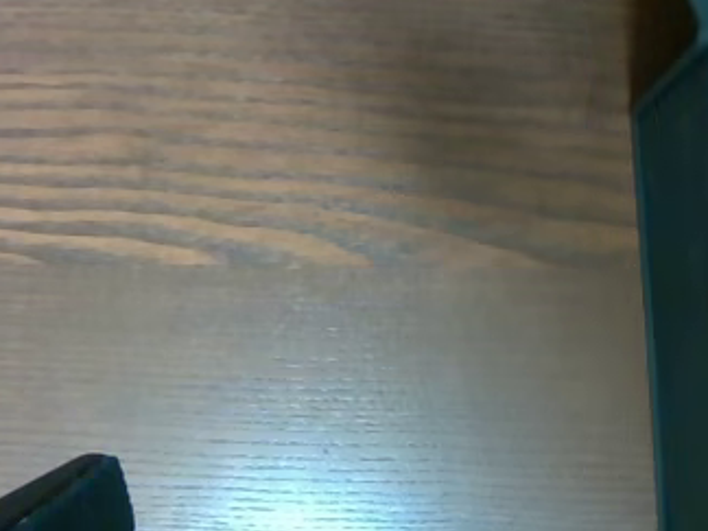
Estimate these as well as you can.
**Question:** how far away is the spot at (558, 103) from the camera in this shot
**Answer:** The camera is 29.3 cm from the spot at (558, 103).

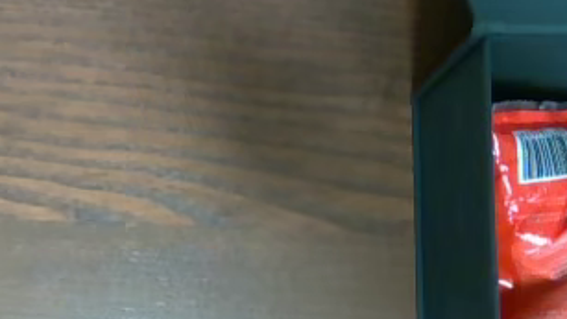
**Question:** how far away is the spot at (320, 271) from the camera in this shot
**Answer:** The camera is 29.3 cm from the spot at (320, 271).

